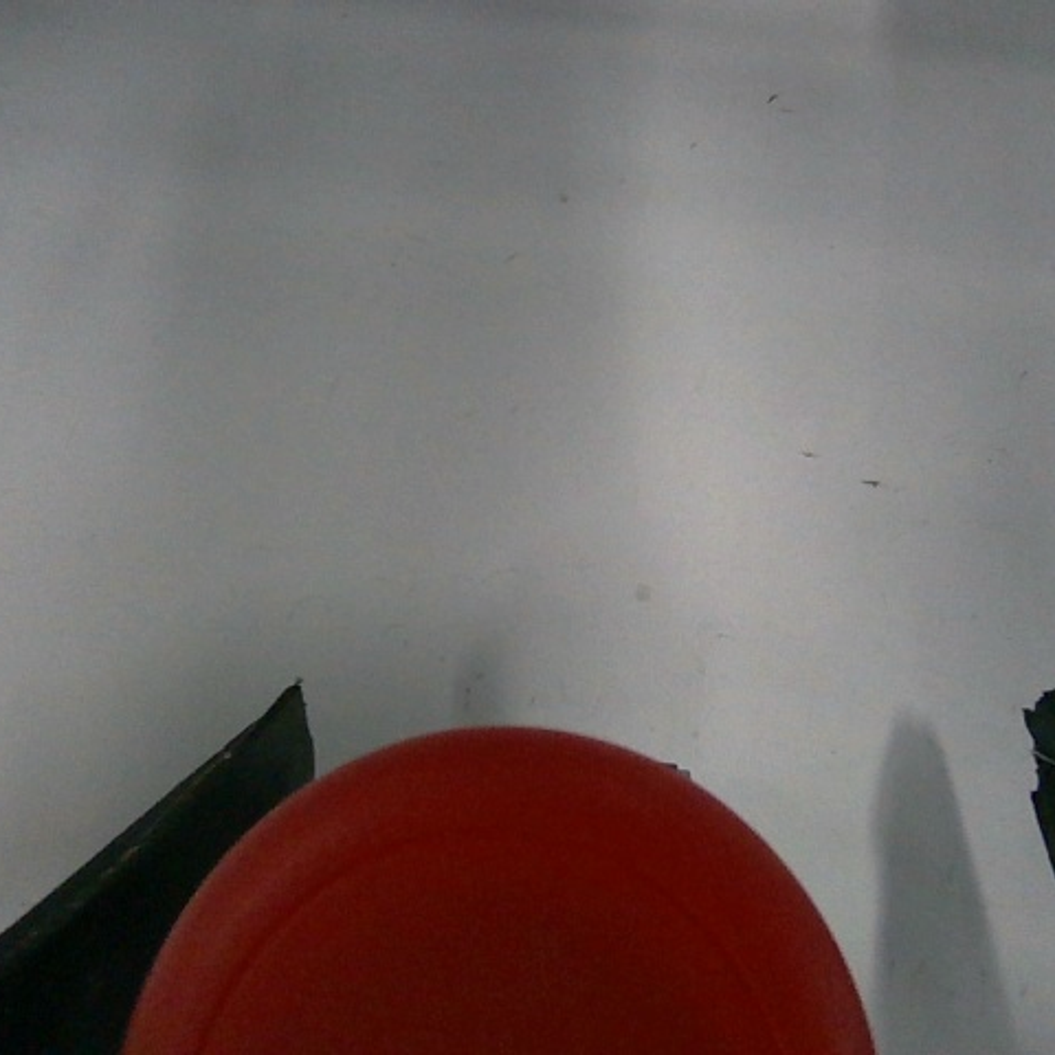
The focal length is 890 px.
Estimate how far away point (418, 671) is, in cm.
12.0
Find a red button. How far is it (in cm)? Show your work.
Pixel: (475, 891)
Opposite edges: (201, 891), (803, 891)
Size in pixels = 803 - 201 = 602 px
Actual size ≈ 4.3 cm
Depth = focal length × actual size / size in pixels = 890 × 4.3 / 602 = 6.4 cm
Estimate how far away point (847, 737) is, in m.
0.119
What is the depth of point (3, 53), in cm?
15.0
